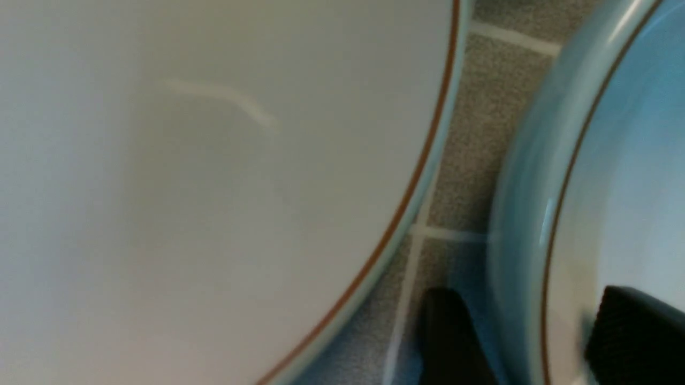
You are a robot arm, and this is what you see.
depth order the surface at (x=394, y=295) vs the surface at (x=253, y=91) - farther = the surface at (x=394, y=295)
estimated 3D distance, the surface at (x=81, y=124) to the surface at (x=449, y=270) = 3.3 inches
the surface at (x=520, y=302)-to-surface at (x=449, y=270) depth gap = 0.9 inches
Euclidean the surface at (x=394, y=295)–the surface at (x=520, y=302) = 1.2 inches
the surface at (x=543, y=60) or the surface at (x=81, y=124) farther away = the surface at (x=543, y=60)
